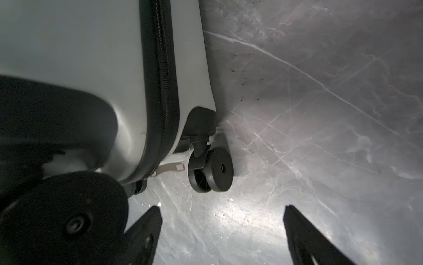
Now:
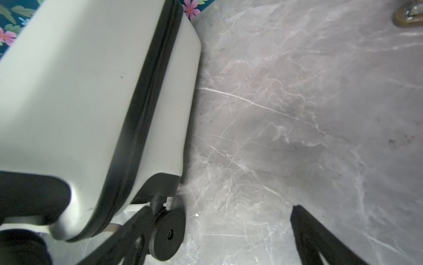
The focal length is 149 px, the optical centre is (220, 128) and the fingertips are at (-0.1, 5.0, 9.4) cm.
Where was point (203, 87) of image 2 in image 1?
[249, 43]
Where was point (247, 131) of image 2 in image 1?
[310, 128]
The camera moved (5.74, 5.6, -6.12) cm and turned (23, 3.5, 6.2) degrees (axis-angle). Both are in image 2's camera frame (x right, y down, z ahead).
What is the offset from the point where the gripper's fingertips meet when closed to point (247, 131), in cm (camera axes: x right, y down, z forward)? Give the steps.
Match in image 1: (310, 128)
Lens distortion: small
Corrected for the turn = (310, 128) rotated by (-23, -3.5, -6.2) degrees = (306, 180)
Parallax in x = 306 − 247 = 59 px
Pixels from centre = 306 − 220 = 86 px
Depth = (focal length × move right − pixels from centre × move ahead) / parallax = (149 × 5.74 − 86 × (-6.12)) / 59 = (855.26 − (-526.32)) / 59 = 1381.58 / 59 = 23.4 cm
Right of the camera = (x − centre x) × depth / focal length = (247 − 220) × 23.4 / 149 = 4.2 cm
Down from the camera = (y − centre y) × depth / focal length = (131 − 128) × 23.4 / 149 = 0.5 cm
From the fingertips = (right, down, depth) − fingertips = (4.2, 0.5, 23.4) − (-0.1, 5.0, 9.4) = (4.3, -4.5, 14.0) cm
Would closing now pinch that exact spot? no
